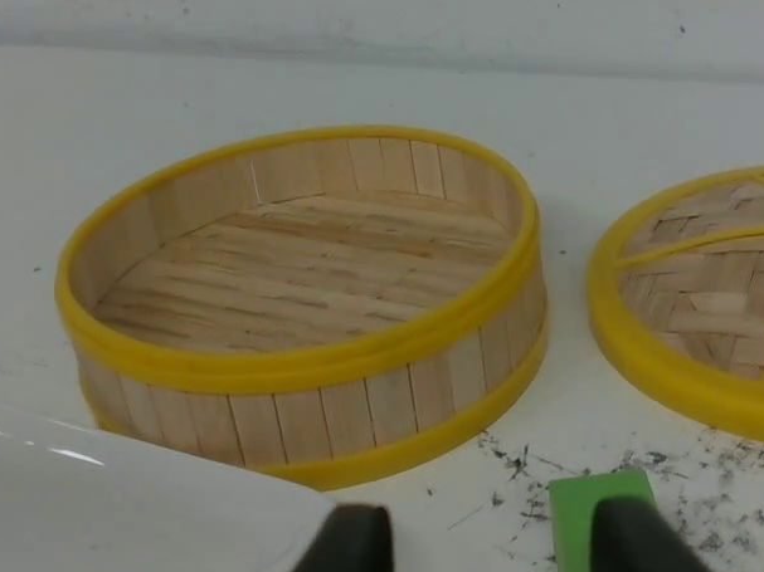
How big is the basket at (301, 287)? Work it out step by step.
Real size ≈ 19.8 cm
Edges: (77, 354), (540, 267)
Apparent size = √((540 - 77)² + (354 - 267)²) = 471 px
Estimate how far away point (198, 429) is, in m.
0.455
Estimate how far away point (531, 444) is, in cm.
47.5
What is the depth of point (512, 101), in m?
0.788
